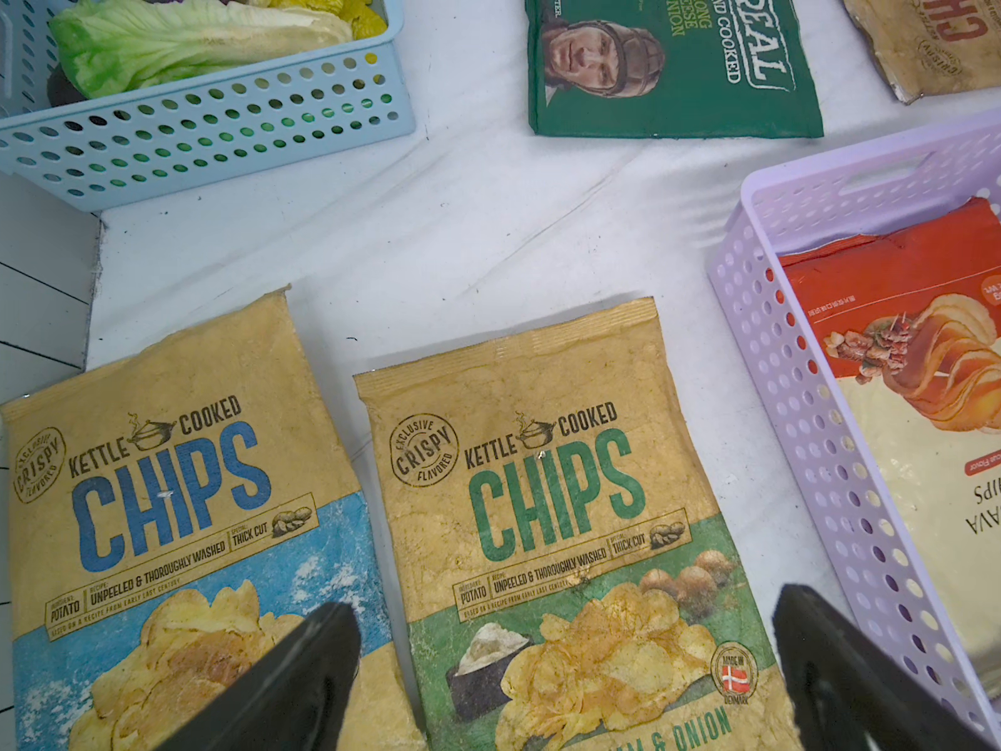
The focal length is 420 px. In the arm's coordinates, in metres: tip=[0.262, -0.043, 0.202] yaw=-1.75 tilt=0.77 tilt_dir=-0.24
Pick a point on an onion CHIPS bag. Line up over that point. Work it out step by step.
Onion CHIPS bag: pixel (569, 520)
Where the gripper would land: (518, 551)
Error right in the picture ~ 0.032 m
Error up in the picture ~ 0.017 m
Picture right, in the arm's axes = (cos(yaw), sin(yaw)) = (cos(-1.75), sin(-1.75)) = (-0.178, -0.984)
Picture up, in the arm's axes = (-sin(yaw), cos(yaw)) = (0.984, -0.178)
Move = error right * picture right + error up * picture up = 0.032 * (-0.178, -0.984) + 0.017 * (0.984, -0.178) = (0.011, -0.035) m
Goal = tip + move = (0.262, -0.043) + (0.011, -0.035) = (0.273, -0.078) m
Distance to move = sqrt(0.011**2 + (-0.035)**2) = 0.037 m
Already lined up (within 0.02 m)? 0.037 >= 0.02, so no
